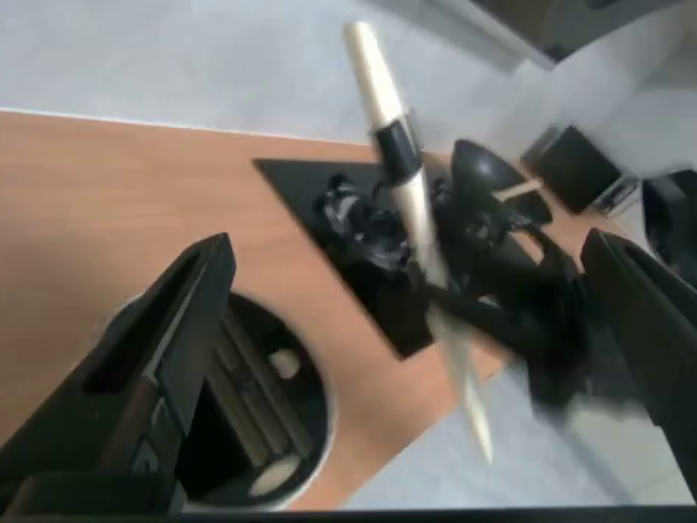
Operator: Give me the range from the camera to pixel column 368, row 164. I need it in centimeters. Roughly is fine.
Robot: About 102 centimeters.
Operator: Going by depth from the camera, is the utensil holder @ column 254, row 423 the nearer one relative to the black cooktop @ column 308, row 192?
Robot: Yes.
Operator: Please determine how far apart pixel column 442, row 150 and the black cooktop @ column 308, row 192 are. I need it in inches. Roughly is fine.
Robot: About 27 inches.
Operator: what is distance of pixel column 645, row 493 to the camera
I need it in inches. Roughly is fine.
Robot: About 74 inches.
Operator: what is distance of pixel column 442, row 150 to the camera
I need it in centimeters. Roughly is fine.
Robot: About 135 centimeters.
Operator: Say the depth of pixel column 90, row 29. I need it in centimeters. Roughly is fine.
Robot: About 57 centimeters.
